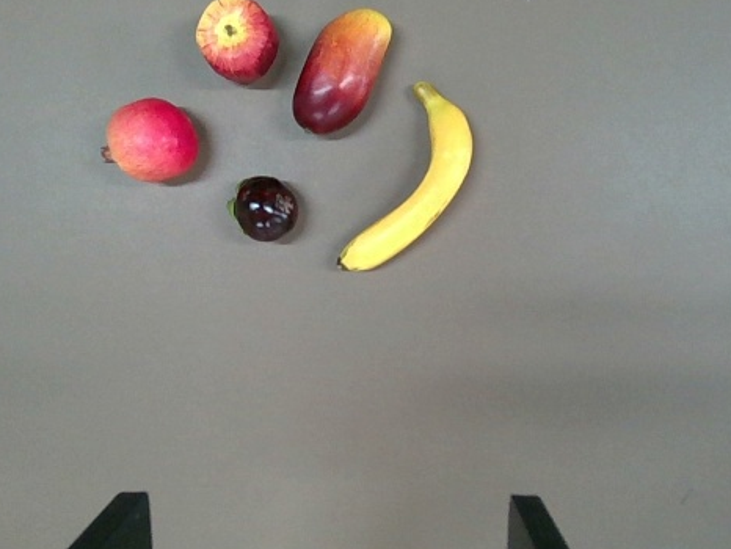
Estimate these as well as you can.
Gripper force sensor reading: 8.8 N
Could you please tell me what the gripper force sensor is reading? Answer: It reads 8.8 N.
Guess how far the banana seen at (x=436, y=189) is from the lens. Use centimeters. Answer: 56.3 centimetres
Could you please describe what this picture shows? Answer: Five pieces of fruit or fruit replicas, including a yellow banana, a dark round one and three reddish ones, lie on a plain grey surface, with two dark gripper tips at the bottom edge.
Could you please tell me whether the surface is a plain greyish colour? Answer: Yes, it is.
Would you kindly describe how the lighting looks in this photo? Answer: The lighting is fairly even, with soft shadows beside the objects.
Say whether the surface at (x=367, y=182) is located less than 30 centimetres from the camera that shot this. Write 1 for yes and 0 for no. Answer: 0
Can you estimate how far the surface at (x=636, y=363) is from the banana seen at (x=436, y=189)? Use centimeters. Answer: 27.1 centimetres
For this image, determine the depth of the point seen at (x=237, y=39). Use centimeters. Answer: 53.3 centimetres
